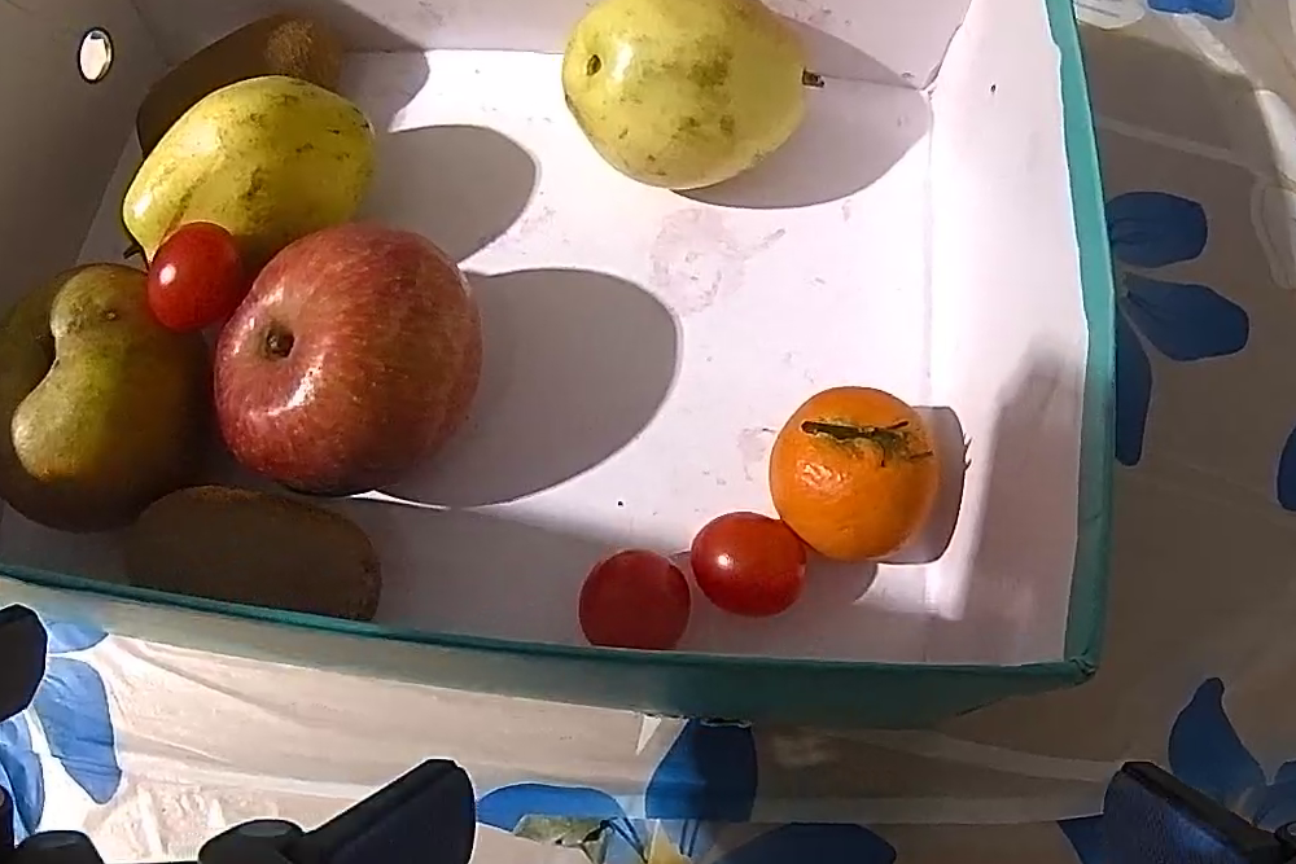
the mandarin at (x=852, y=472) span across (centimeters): 4.0
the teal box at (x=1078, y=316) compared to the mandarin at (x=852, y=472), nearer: teal box
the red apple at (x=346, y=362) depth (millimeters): 192
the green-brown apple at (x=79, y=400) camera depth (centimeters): 18.1
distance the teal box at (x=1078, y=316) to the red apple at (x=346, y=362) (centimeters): 14.9
